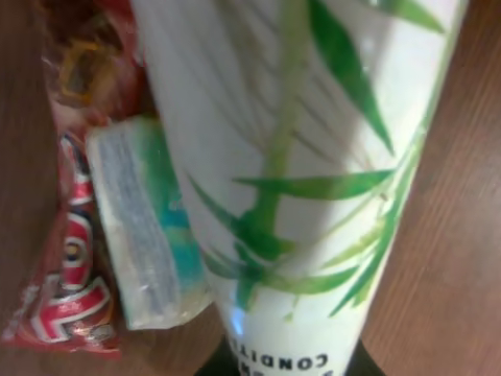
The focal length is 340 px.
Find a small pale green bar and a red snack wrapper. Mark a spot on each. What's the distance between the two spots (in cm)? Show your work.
Small pale green bar: at (143, 226), depth ~ 12.2 cm
Red snack wrapper: at (64, 292), depth ~ 13.8 cm
Gap across the image ~ 5.0 cm
Depth gap = 13.8 - 12.2 = 1.6 cm
Total distance = sqrt(gap across the image**2 + depth gap**2) = sqrt(5.0**2 + 1.6**2) = 5.2 cm
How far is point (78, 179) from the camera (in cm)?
14.0
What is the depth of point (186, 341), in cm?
17.2
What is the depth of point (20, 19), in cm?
16.8
